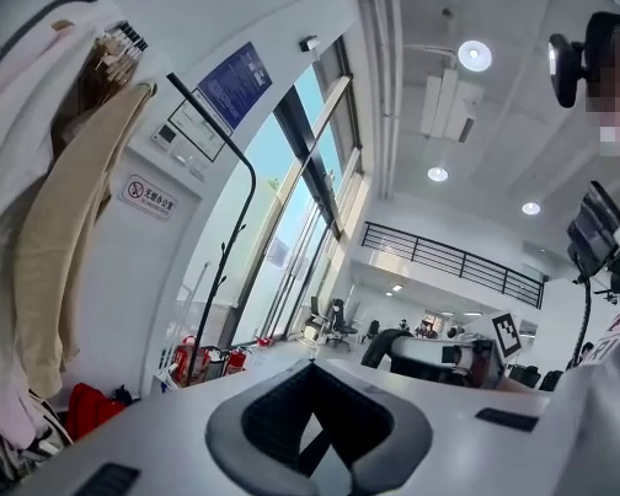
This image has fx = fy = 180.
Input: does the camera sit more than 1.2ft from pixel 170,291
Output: yep
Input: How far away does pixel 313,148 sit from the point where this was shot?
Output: Around 7.2ft.
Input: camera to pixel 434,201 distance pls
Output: Close to 16.7ft.
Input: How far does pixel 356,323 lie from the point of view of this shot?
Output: It's 15.6ft away.
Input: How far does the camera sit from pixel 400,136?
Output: About 13.1ft.
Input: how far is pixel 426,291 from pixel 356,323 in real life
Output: approx 7.0ft
